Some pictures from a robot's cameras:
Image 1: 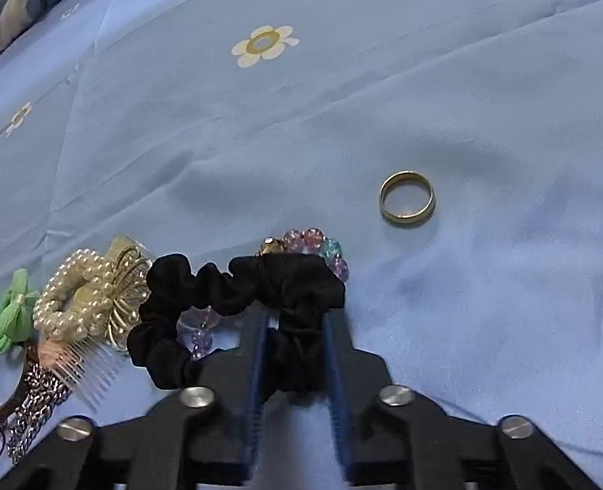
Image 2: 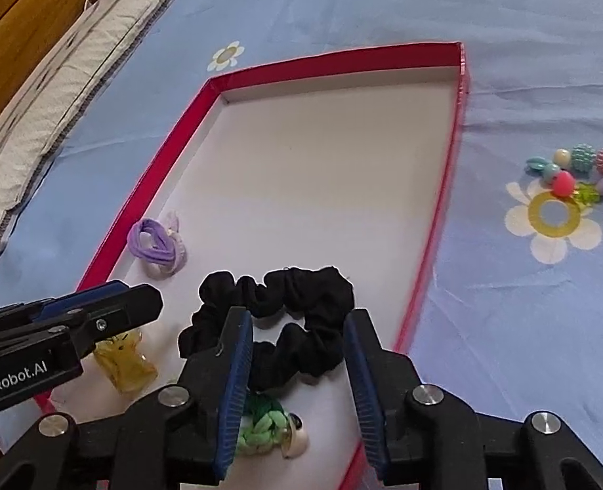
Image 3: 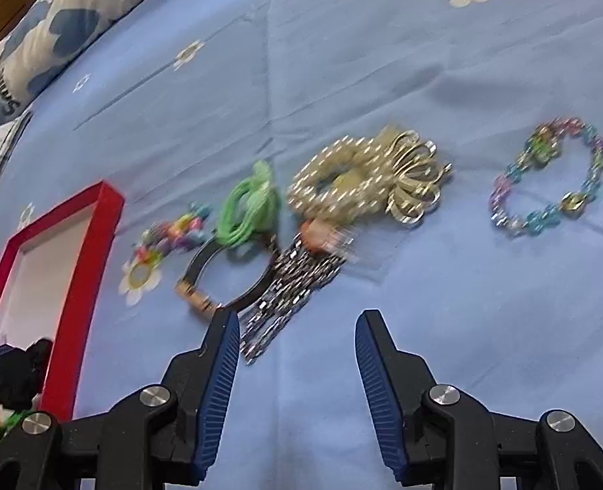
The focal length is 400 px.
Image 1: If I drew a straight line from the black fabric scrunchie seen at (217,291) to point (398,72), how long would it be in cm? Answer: Approximately 14.9 cm.
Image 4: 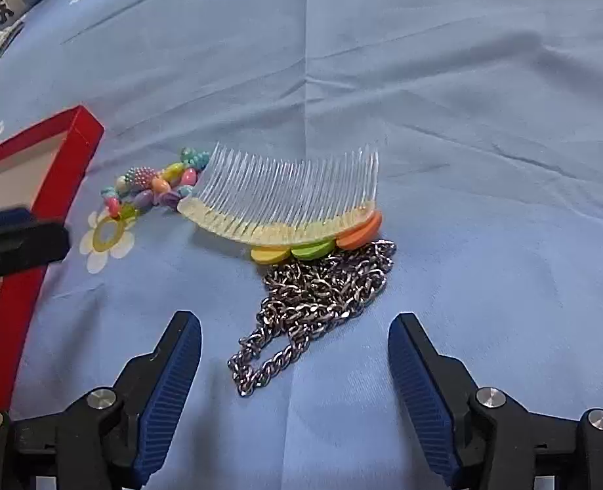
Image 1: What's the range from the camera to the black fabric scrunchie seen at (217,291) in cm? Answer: Approximately 14.3 cm.
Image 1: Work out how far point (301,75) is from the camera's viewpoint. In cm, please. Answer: Approximately 22.7 cm.
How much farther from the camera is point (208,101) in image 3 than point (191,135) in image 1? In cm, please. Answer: 11.9 cm.
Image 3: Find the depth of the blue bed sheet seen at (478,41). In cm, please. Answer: Approximately 22.7 cm.
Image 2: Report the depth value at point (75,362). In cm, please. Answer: Approximately 12.1 cm.
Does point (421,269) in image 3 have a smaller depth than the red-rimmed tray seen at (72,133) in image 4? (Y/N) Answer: Y.
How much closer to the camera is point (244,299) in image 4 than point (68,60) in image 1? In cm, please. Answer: 23.9 cm.
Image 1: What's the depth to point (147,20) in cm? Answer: Approximately 35.9 cm.
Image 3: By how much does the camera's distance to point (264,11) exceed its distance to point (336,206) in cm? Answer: Approximately 19.4 cm.
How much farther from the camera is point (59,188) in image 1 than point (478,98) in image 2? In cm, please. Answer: 5.3 cm.
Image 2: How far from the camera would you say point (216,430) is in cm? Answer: Approximately 7.5 cm.
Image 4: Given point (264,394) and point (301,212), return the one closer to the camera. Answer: Point (264,394).
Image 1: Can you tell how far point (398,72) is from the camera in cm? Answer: Approximately 20.1 cm.
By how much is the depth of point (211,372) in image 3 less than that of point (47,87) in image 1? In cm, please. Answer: 29.3 cm.
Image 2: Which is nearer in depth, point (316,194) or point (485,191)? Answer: Point (485,191).
